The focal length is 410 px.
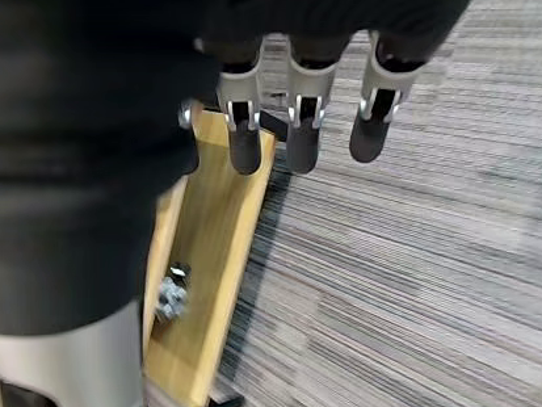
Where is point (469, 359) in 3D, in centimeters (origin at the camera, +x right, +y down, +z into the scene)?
(27.3, 21.7, 58.9)

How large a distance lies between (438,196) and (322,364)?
331mm

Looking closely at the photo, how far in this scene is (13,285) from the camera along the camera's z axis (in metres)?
0.047

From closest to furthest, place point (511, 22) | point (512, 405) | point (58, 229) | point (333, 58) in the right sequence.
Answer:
point (58, 229), point (333, 58), point (512, 405), point (511, 22)

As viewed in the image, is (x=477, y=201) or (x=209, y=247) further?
(x=209, y=247)

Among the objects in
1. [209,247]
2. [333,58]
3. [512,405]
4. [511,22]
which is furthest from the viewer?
[209,247]

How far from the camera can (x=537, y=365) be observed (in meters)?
0.549

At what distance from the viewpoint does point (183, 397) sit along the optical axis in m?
0.733

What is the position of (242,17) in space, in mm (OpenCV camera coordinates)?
(-5, -28, 66)

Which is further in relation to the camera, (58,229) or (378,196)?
(378,196)

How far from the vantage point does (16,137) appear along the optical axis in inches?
1.65

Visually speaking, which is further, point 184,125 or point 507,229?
point 507,229

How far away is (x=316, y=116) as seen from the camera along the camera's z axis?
0.539ft

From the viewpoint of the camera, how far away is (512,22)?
2.057ft

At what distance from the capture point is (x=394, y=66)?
12.6 cm

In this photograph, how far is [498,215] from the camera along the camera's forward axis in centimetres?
60.1

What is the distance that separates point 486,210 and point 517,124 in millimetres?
119

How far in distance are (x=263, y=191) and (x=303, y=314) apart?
0.765ft

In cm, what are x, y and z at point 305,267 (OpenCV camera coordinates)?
(6.1, 11.5, 74.8)

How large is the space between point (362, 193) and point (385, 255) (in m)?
0.108

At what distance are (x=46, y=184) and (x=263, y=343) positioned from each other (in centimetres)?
78.0

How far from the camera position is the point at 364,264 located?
2.267 feet

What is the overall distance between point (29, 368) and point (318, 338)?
706mm
